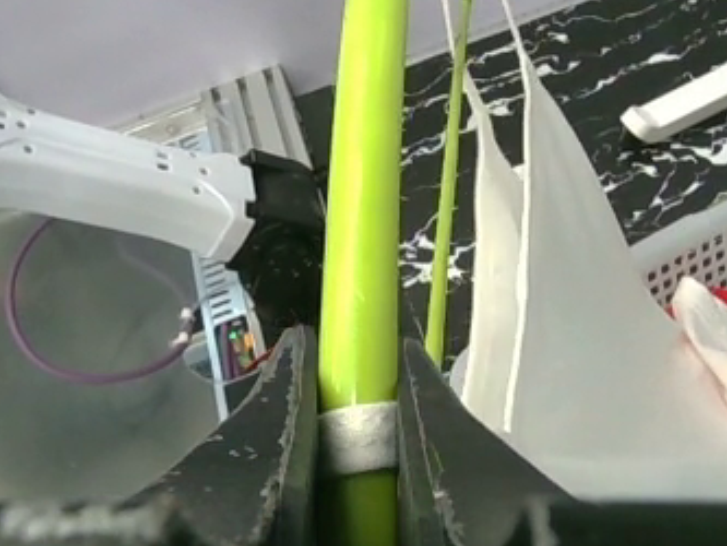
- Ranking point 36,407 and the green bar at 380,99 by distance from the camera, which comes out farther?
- point 36,407
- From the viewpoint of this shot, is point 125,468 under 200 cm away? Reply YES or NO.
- YES
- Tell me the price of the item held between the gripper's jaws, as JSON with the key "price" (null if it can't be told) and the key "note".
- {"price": null, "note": "The photo doesn't show what it cost."}
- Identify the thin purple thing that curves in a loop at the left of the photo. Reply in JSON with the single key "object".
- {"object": "cable or thin tube"}
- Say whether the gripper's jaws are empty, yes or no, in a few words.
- No, they're holding something.
